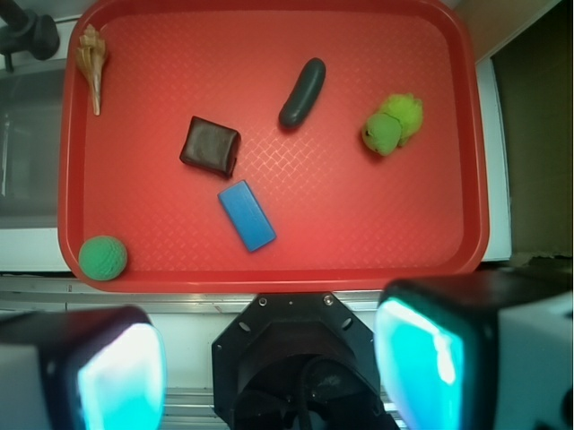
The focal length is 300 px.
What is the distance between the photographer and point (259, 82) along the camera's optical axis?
29.1cm

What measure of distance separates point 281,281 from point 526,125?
289mm

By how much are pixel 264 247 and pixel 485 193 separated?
0.223 metres

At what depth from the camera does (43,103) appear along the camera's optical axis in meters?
0.289

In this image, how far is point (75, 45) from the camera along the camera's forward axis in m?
0.273

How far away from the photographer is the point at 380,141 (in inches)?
10.34

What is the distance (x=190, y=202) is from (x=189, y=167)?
0.033 m

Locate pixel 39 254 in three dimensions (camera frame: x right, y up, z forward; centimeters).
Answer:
(-23.3, -3.6, 28.0)

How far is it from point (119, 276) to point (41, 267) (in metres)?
0.088

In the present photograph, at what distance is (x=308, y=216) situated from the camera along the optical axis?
286 mm

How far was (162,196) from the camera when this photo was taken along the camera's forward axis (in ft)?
0.930

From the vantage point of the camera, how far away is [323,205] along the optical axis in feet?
0.940

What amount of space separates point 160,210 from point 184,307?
0.312ft

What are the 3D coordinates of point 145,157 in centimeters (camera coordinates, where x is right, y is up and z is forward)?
(-12.4, 6.1, 28.5)

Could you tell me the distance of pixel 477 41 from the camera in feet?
0.916

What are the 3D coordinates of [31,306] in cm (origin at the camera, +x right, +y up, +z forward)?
(-24.2, -8.8, 27.7)

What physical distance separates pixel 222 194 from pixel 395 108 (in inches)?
6.92

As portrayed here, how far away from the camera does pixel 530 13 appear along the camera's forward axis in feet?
0.681
